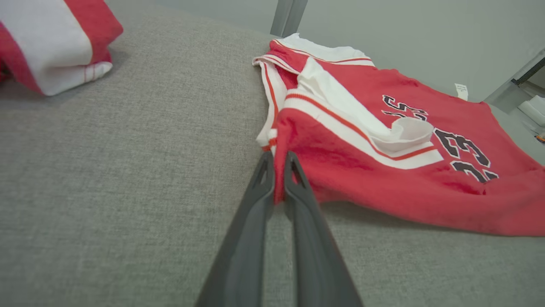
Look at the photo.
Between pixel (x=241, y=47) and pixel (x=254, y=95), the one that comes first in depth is pixel (x=254, y=95).
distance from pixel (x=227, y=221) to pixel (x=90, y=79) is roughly 14.5 cm
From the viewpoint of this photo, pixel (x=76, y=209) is 10.1 cm away.
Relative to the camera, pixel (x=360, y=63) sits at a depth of 30.0 cm.
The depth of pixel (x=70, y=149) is 11.7 cm.
